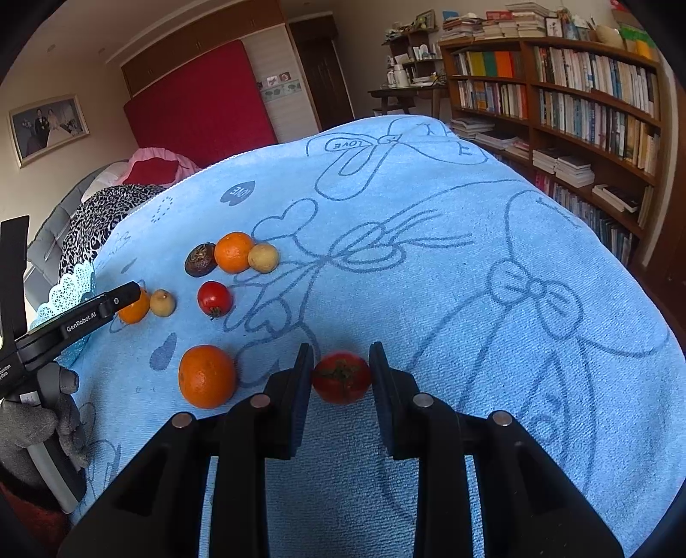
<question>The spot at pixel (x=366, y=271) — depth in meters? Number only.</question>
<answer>0.189</answer>
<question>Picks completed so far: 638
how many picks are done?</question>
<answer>638 picks</answer>
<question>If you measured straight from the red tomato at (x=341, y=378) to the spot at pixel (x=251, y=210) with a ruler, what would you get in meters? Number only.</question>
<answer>0.266</answer>
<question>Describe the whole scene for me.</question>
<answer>A black two-finger gripper is at a red tomato on a blue blanket with line drawings of bows and hearts. More produce lies to the left, including orange citrus fruits, another tomato and some small tan and dark brown round items, and a gloved hand holds a black device at the left edge. Behind are a full bookshelf, a red panel and a framed picture on the wall.</answer>
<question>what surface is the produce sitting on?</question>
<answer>It's on a light blue, fuzzy-looking blanket with darker blue line drawings.</answer>
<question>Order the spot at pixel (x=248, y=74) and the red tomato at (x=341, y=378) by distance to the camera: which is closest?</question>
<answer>red tomato at (x=341, y=378)</answer>
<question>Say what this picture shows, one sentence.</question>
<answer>A wide-angle view of a black gripper reaching for produce on a blue blanket in a home-like room with bookshelves.</answer>
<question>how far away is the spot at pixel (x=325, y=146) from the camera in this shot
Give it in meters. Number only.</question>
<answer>0.420</answer>
